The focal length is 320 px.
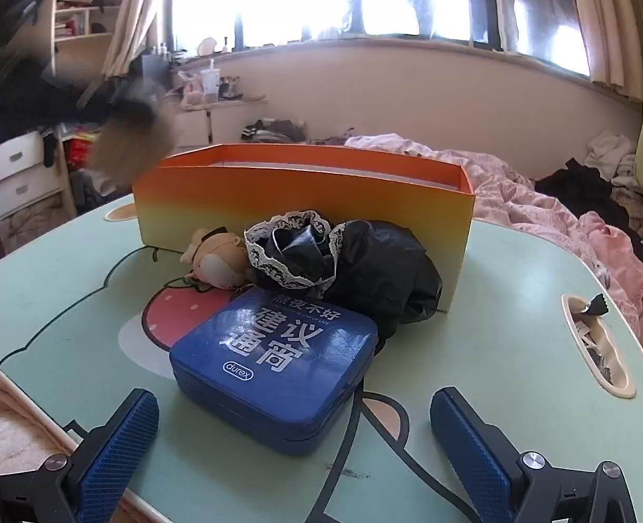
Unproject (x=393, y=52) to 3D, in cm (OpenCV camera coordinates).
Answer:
(25.6, -71.7, 93.3)

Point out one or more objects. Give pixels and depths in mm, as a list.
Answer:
- blue tin (274,365): 88 mm
- box (303,202): 151 mm
- printed strawberry (185,312): 141 mm
- mint-green worktop (506,341): 133 mm

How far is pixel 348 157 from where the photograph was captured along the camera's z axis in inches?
10.04

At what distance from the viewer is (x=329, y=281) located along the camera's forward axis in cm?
11.3

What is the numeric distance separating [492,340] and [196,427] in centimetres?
12.9

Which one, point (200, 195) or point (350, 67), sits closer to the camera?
point (200, 195)

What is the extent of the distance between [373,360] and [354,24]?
1.23 meters

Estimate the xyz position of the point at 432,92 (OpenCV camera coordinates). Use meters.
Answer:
(0.377, -0.571, 0.945)

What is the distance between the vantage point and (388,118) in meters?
1.05

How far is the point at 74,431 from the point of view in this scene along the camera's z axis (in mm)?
76

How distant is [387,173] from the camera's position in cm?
24.7

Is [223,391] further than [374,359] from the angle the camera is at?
No

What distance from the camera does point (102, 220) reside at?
275mm

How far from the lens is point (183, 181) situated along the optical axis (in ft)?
0.56

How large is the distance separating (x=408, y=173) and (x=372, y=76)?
96.1 centimetres

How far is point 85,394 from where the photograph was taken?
9.2 centimetres

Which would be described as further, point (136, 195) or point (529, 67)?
point (529, 67)

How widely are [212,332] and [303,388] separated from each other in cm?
3.8
